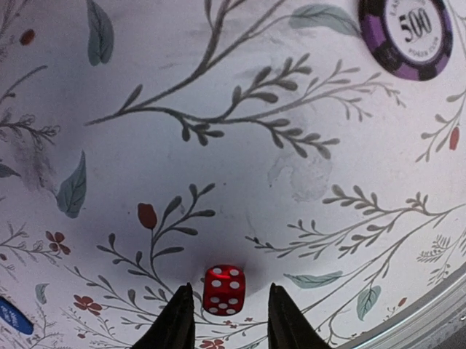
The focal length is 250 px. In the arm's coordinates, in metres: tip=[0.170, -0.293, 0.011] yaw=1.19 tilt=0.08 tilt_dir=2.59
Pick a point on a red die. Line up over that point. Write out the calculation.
Red die: at (226, 281)
Spot straight below the gripper: (231, 296)
Error right in the picture ≈ -0.001 m
Error up in the picture ≈ 0.011 m
Picture right, in the arm's axes = (cos(yaw), sin(yaw)) = (cos(1.19), sin(1.19)) = (0.372, 0.928)
Picture up, in the arm's axes = (-sin(yaw), cos(yaw)) = (-0.928, 0.372)
Move = error right × picture right + error up × picture up = -0.001 × (0.372, 0.928) + 0.011 × (-0.928, 0.372) = (-0.011, 0.003) m
New position = tip + move = (0.170, -0.293) + (-0.011, 0.003) = (0.159, -0.290) m
Length of the move = √((-0.011)² + 0.003²) = 0.011 m
Lined up before the move (within 0.02 m)? 0.011 < 0.02, so yes
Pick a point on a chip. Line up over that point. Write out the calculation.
Chip: at (406, 33)
Spot straight below the gripper: (231, 296)
Error right in the picture ≈ 0.058 m
Error up in the picture ≈ 0.102 m
Picture right, in the arm's axes = (cos(yaw), sin(yaw)) = (cos(1.19), sin(1.19)) = (0.372, 0.928)
Picture up, in the arm's axes = (-sin(yaw), cos(yaw)) = (-0.928, 0.372)
Move = error right × picture right + error up × picture up = 0.058 × (0.372, 0.928) + 0.102 × (-0.928, 0.372) = (-0.073, 0.092) m
New position = tip + move = (0.170, -0.293) + (-0.073, 0.092) = (0.097, -0.201) m
Length of the move = √((-0.073)² + 0.092²) = 0.117 m
Lined up before the move (within 0.02 m)? 0.117 ≥ 0.02, so no
